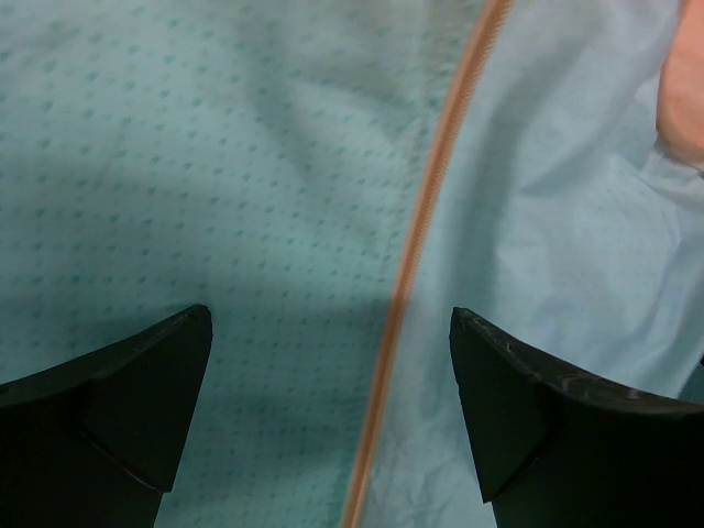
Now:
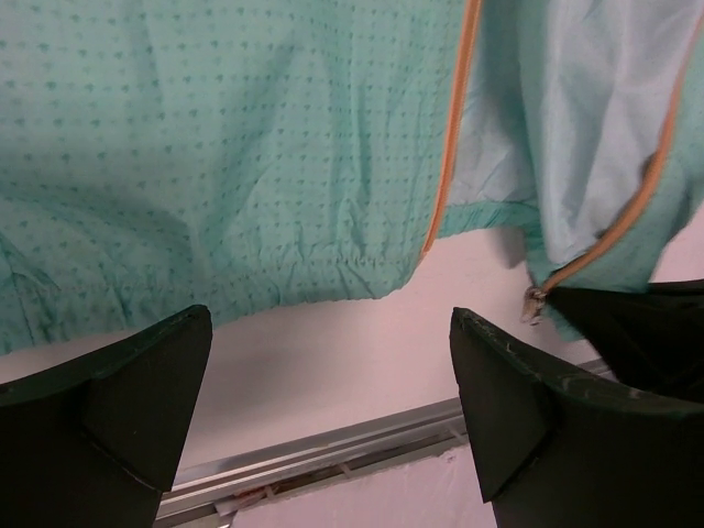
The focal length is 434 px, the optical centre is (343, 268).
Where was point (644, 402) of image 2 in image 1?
on the gripper
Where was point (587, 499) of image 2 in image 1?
on the gripper
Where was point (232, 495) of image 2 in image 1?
out of view
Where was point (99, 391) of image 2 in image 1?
on the gripper
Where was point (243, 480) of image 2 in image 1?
out of view
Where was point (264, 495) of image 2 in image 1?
out of view
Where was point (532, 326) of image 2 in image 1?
out of view
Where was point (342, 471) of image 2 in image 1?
out of view
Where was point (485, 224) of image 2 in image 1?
hidden
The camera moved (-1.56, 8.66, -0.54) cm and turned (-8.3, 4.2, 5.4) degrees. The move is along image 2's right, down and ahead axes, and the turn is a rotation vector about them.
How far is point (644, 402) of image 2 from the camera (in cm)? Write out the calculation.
In image 1: it moves with the camera, so can't triangulate
Depth: about 6.6 cm
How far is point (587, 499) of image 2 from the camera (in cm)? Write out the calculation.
In image 1: it moves with the camera, so can't triangulate
Depth: about 6.7 cm
